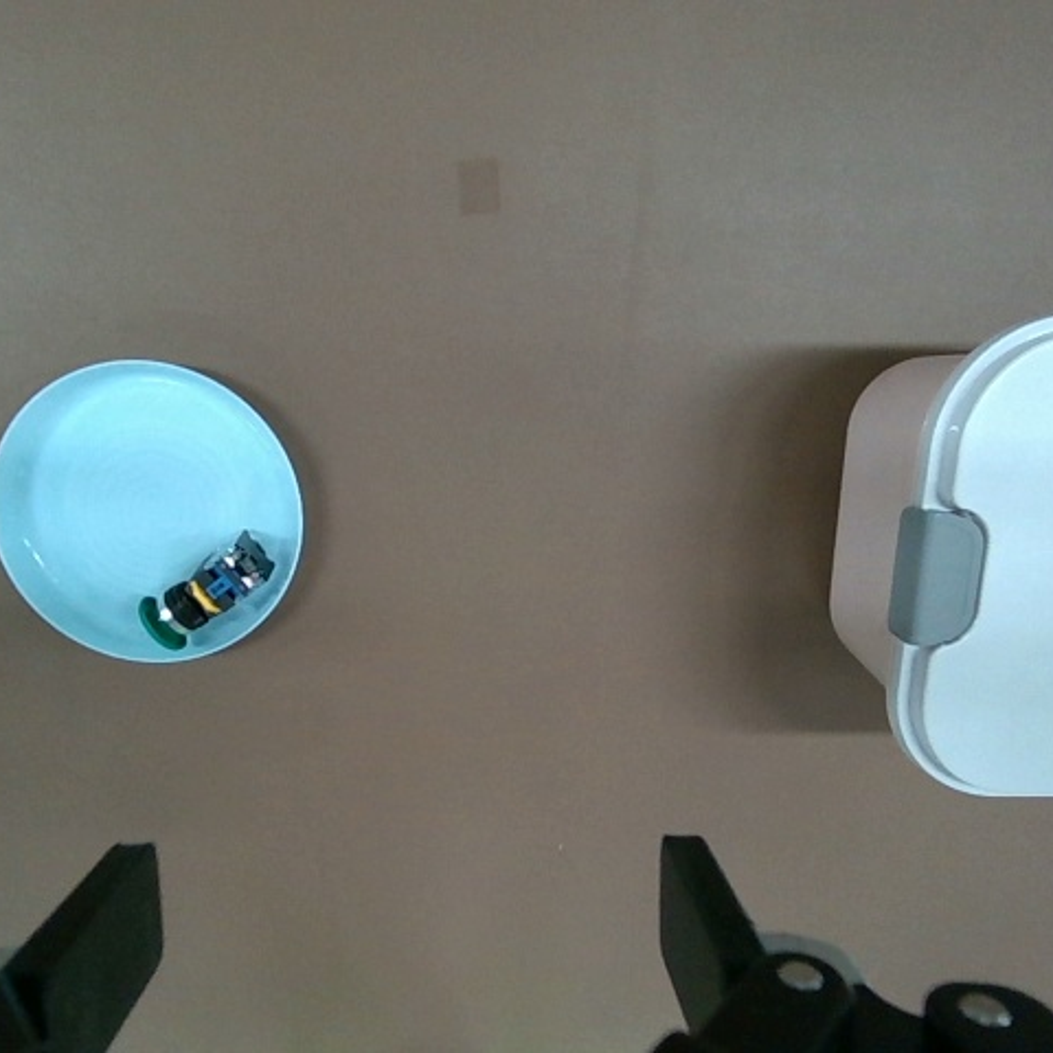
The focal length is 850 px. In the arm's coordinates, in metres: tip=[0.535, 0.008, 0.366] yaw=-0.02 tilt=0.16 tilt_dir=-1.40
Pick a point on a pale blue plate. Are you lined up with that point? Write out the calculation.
Pale blue plate: pixel (134, 470)
Going straight down, the gripper lands at: (433, 487)
Gap right in the picture ~ -0.181 m
Gap up in the picture ~ 0.016 m
Picture right, in the arm's axes = (cos(yaw), sin(yaw)) = (cos(-0.02), sin(-0.02)) = (1.000, -0.020)
Picture up, in the arm's axes = (-sin(yaw), cos(yaw)) = (0.020, 1.000)
Move = gap right * picture right + gap up * picture up = -0.181 * (1.000, -0.020) + 0.016 * (0.020, 1.000) = (-0.181, 0.020) m
Goal = tip + move = (0.535, 0.008) + (-0.181, 0.020) = (0.354, 0.028) m
Length of the move = sqrt((-0.181)**2 + 0.020**2) = 0.182 m
Lined up (within 0.02 m)? 0.182 >= 0.02, so no
